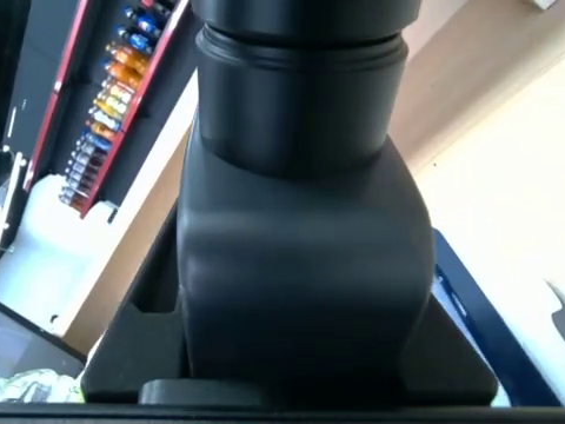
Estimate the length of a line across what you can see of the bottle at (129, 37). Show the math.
True span ≈ 20.2 cm
Edge pixels: (115, 30), (153, 48)
Span in the image = √((153 − 115)² + (48 − 30)²) = 42 px
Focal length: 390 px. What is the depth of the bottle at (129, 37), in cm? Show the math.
Distance = focal length × true span ÷ span in the image = 390 × 20.2 ÷ 42 = 187.6 cm
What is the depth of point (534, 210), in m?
0.206
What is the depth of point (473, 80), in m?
0.296
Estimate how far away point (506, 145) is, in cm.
24.0
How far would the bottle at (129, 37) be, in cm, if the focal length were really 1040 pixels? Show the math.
Distance = focal length × true span ÷ span in the image = 1040 × 20.2 ÷ 42 = 500.2 cm
